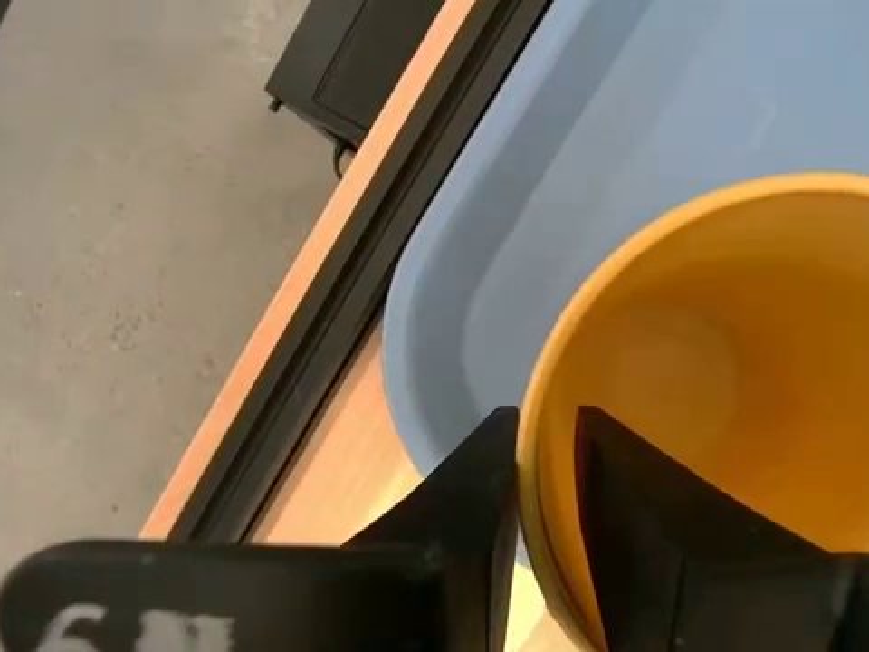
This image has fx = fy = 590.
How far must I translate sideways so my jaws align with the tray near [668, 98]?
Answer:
Looks like 1.8 inches right.
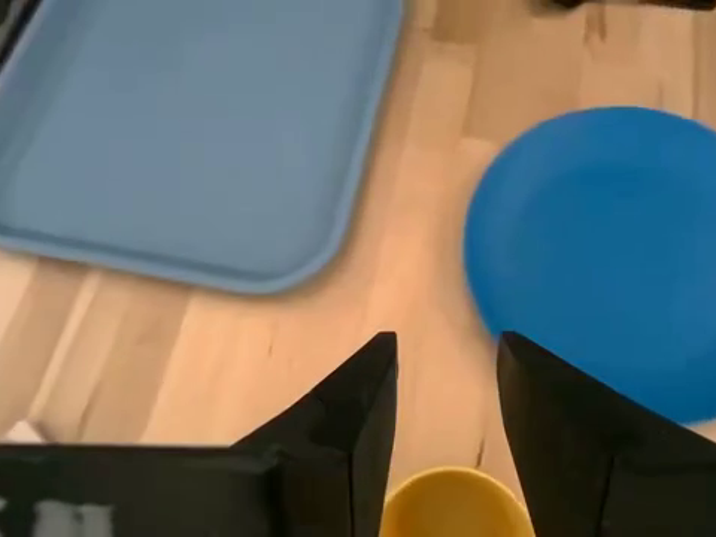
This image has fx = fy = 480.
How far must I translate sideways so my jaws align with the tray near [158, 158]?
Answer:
Looks like 9.0 inches left.
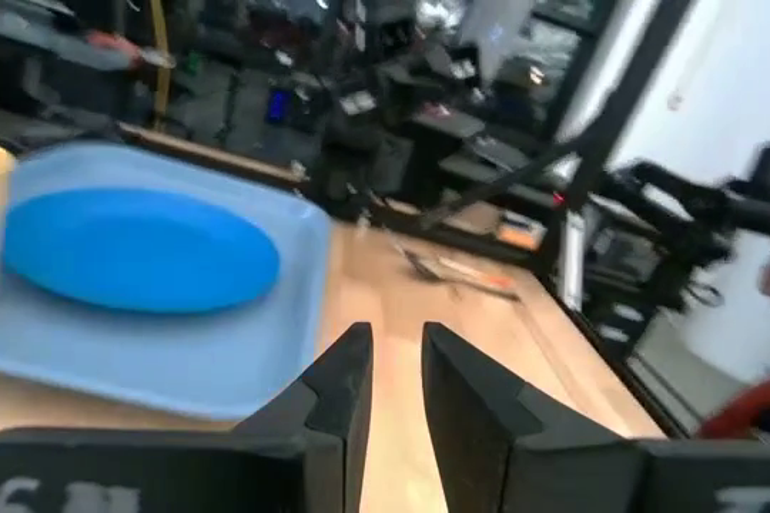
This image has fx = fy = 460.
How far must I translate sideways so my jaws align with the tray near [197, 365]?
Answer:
Looks like 5.0 inches left.
